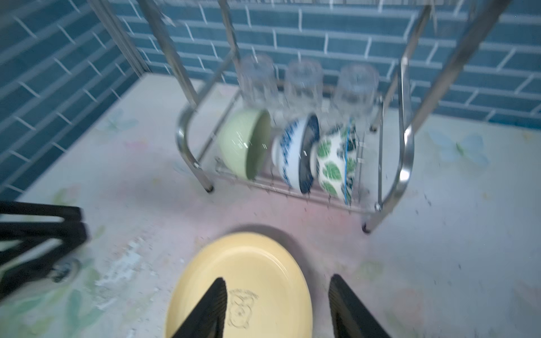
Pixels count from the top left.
Between the surface at column 151, row 10 and the surface at column 179, row 251, the one that lies farther from the camera is the surface at column 179, row 251.
The camera depth at the surface at column 62, row 28 is 47.8 cm.
The estimated depth of the surface at column 447, row 80 from the camera is 18.3 cm.
Looking through the camera, the surface at column 97, row 126 is about 52.7 cm away.
From the viewpoint of this photo, the surface at column 244, row 254 is 30.5 cm away.
In this image, the depth of the surface at column 74, row 180 is roughly 43.8 cm.
A straight line from the surface at column 74, row 180 to the surface at column 179, row 251 would be 32.8 cm long.
